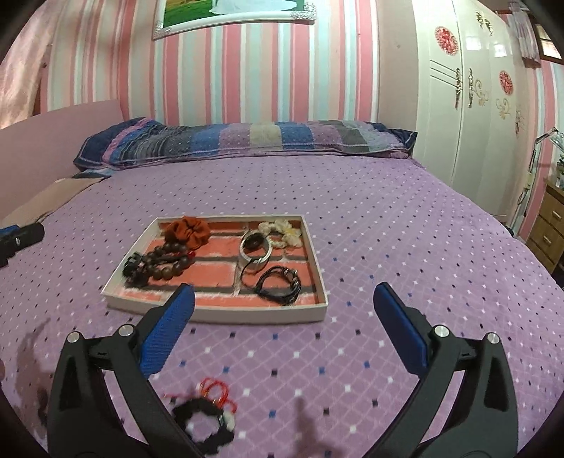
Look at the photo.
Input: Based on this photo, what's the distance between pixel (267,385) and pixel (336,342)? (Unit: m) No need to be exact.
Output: around 0.10 meters
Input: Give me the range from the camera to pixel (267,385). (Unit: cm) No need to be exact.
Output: around 18 centimeters
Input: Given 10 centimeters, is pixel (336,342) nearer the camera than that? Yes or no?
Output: no
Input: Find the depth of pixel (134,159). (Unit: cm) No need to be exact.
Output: around 102 centimeters
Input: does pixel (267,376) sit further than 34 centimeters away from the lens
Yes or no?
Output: no
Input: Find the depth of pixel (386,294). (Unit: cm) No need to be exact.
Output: around 10 centimeters
